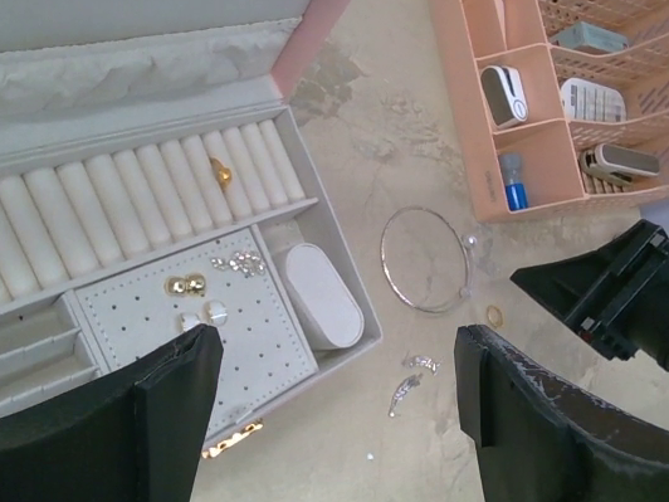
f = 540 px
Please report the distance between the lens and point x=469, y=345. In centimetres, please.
14 centimetres
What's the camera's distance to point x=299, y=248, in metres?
0.33 metres
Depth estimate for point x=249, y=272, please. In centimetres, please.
32 centimetres
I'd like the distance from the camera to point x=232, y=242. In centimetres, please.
32 centimetres
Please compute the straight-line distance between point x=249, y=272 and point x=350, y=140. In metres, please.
0.21 metres
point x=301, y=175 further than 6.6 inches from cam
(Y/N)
Y
